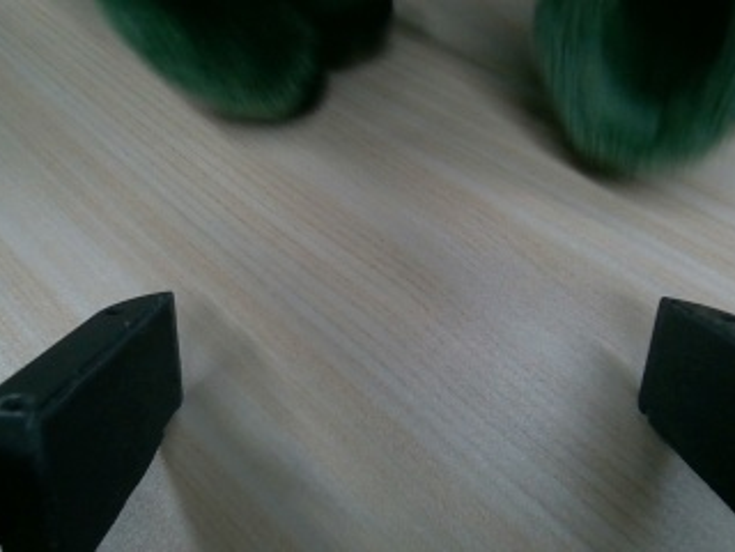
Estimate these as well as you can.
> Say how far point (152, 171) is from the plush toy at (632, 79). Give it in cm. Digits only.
11.3
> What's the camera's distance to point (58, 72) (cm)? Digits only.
14.0
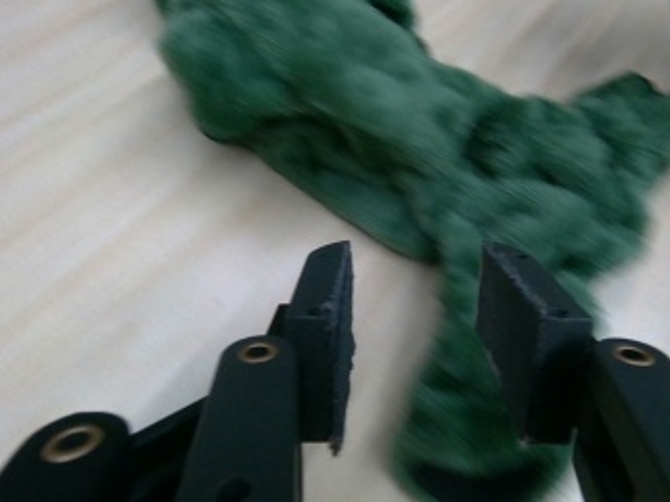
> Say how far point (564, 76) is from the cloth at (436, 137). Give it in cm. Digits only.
14.0
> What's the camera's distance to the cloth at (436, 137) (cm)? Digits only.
17.0
